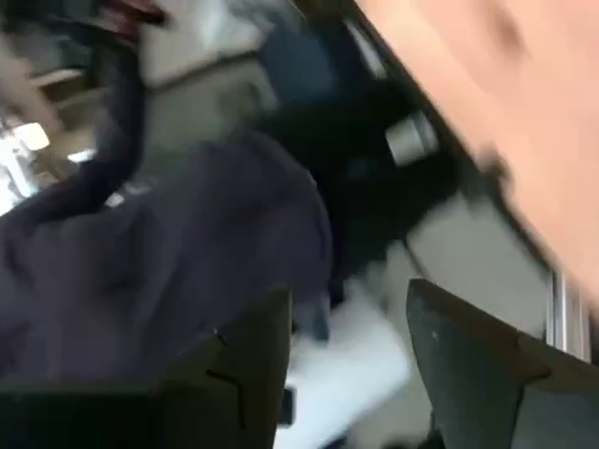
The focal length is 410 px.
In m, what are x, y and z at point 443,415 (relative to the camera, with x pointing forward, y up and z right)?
(0.083, -0.040, 0.030)

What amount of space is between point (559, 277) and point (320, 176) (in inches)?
15.06

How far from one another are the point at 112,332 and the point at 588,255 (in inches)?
19.17

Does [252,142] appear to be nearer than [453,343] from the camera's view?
No

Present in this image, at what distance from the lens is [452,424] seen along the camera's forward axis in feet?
0.261

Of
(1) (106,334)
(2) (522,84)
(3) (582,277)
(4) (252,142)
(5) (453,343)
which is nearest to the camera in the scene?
(5) (453,343)

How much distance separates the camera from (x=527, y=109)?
0.822ft

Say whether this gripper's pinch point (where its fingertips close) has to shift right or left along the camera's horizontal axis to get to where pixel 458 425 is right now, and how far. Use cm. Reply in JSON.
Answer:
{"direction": "right", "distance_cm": 1.8}

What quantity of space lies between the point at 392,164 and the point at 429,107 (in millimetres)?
331

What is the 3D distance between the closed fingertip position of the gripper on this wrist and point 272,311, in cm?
3.1

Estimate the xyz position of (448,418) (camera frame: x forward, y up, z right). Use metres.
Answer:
(0.081, -0.039, 0.030)

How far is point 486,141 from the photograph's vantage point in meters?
0.291

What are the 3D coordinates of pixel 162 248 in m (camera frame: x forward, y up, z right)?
(0.533, -0.032, -0.179)

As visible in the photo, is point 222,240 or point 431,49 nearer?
point 431,49

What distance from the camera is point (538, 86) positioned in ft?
0.777

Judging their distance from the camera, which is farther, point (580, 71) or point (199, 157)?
point (199, 157)

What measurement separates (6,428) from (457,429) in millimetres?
74

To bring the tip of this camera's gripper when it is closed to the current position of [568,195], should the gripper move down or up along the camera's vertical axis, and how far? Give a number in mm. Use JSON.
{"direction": "up", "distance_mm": 38}

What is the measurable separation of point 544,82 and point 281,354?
0.773 feet

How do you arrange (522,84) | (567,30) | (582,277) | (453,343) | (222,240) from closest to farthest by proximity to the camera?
(453,343) → (567,30) → (522,84) → (582,277) → (222,240)

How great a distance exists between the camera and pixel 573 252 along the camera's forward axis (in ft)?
0.905

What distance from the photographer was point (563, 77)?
22.2 cm

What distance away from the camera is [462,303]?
8.7cm

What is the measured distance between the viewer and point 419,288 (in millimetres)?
98

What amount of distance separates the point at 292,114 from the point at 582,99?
48.4cm

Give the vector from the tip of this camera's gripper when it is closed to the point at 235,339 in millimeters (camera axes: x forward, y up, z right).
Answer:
(-38, -1, -24)

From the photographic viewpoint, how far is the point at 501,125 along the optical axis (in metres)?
0.275
